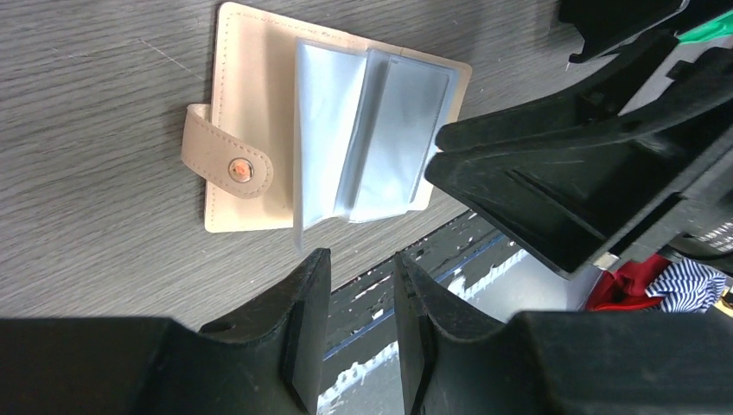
what sideways move puts the gripper in line with the tan card holder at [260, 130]?
A: left: 5 cm
B: right: 5 cm
A
Is the tan card holder still farther away than 2.6 cm along the line the tool tip is pointing?
A: Yes
B: No
A
